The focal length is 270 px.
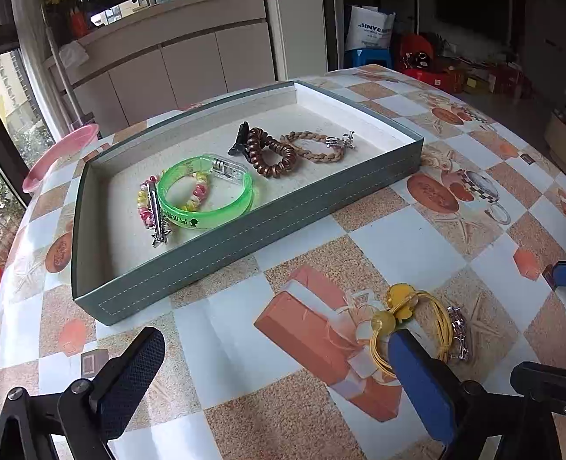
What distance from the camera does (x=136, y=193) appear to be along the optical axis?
0.778 ft

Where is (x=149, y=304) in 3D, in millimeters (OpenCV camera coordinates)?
(-87, 48, 155)

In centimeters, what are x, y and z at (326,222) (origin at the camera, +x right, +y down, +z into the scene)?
(3.1, -0.5, 19.1)

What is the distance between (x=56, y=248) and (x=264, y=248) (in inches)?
8.46

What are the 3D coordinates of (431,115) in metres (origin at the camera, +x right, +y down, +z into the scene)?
(0.210, -0.166, 0.313)

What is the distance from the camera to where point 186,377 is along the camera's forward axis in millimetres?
123

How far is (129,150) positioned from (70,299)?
18.7 cm

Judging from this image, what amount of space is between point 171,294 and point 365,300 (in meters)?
0.122

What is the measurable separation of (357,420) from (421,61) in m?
2.151

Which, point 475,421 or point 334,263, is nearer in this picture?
point 475,421

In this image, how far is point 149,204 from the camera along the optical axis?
206mm

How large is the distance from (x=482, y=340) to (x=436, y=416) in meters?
0.095

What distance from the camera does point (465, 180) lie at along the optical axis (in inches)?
8.47

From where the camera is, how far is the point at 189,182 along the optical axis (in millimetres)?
233

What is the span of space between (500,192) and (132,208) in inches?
14.17

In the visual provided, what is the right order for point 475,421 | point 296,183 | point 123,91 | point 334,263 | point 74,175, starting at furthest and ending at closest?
point 123,91
point 74,175
point 296,183
point 334,263
point 475,421

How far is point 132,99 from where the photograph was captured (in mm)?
1129

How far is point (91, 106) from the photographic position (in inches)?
40.29

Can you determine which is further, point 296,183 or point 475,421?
point 296,183

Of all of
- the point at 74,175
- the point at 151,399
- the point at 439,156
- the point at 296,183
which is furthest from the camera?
the point at 74,175

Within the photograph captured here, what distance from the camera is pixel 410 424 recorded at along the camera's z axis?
95 millimetres

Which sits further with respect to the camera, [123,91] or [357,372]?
[123,91]

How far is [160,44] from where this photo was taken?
999 millimetres
